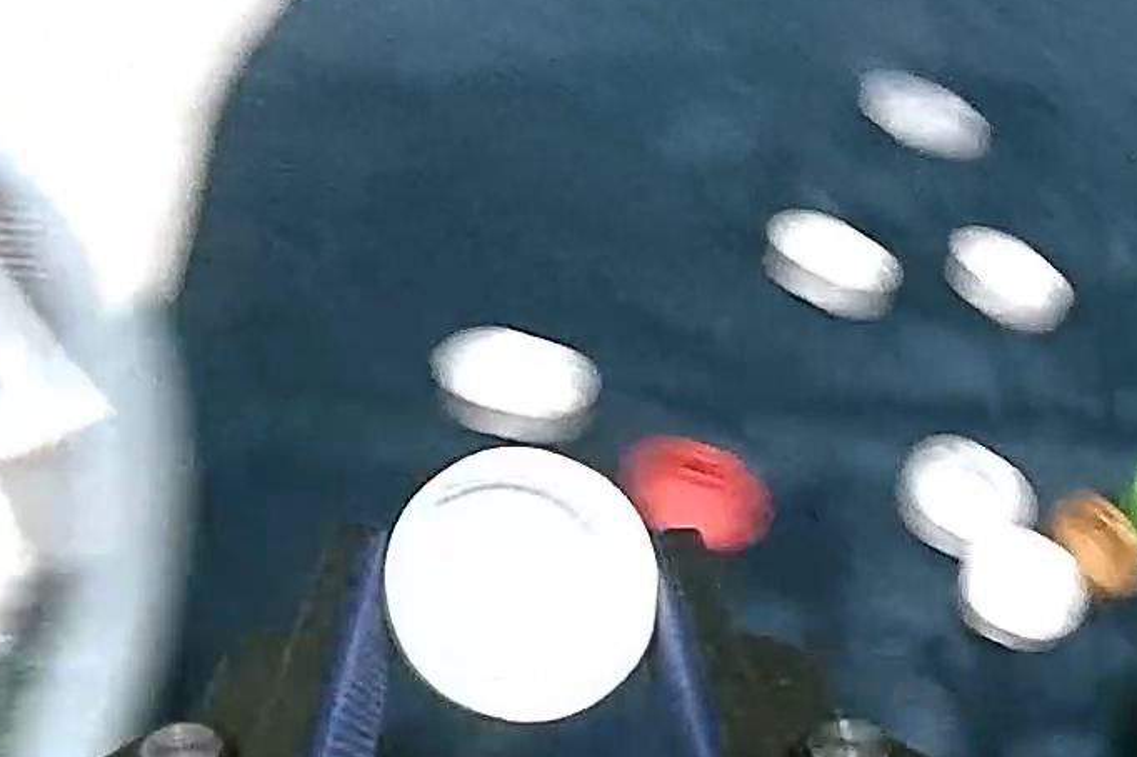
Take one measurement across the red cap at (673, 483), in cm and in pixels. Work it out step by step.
Real size ≈ 4.2 cm
Opposite edges: (621, 464), (769, 519)
Apparent size = √((769 - 621)² + (519 - 464)²) = 158 px
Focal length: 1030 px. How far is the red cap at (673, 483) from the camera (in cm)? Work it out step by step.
Depth = focal length · real size / apparent size = 1030 · 4.2 / 158 = 27.4 cm
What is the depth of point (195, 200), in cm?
31.8
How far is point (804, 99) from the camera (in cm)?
37.9
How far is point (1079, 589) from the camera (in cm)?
24.6
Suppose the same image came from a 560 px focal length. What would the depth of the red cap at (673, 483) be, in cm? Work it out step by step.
Depth = focal length · real size / apparent size = 560 · 4.2 / 158 = 14.9 cm
